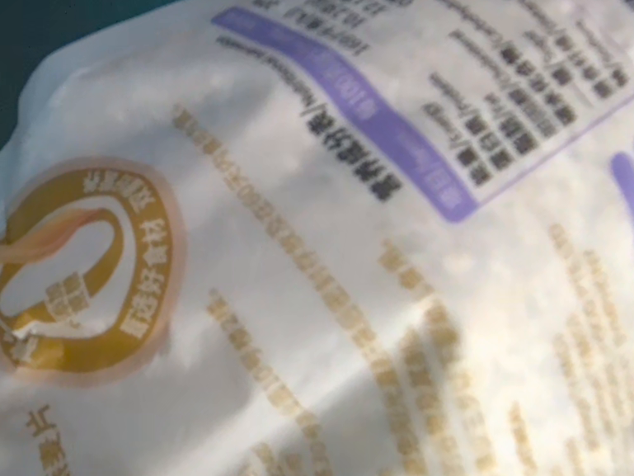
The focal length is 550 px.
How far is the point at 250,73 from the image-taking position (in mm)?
81

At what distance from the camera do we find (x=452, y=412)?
8.2 cm

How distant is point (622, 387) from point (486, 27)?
0.05 m

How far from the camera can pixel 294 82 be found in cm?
8.1

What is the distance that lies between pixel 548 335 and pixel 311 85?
0.04 metres

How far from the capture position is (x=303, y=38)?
84 millimetres

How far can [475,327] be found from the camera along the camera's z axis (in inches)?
3.26

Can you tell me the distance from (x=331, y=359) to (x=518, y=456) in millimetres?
32

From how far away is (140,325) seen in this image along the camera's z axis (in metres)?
0.07

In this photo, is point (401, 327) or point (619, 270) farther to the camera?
point (619, 270)

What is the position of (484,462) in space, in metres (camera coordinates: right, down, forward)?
(0.020, 0.028, 0.085)

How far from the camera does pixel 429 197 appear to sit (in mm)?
81

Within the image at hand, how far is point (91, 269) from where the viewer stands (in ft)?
0.24

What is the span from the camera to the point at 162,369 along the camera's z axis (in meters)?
0.07

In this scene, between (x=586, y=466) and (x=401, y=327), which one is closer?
(x=401, y=327)

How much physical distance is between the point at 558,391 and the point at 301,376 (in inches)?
1.51

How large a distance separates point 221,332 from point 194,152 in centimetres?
2.4

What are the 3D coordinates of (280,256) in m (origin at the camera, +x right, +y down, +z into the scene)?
(-0.006, 0.003, 0.077)

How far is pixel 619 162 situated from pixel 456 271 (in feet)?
0.10

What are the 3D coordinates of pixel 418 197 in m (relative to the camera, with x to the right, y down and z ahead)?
(0.011, -0.005, 0.081)
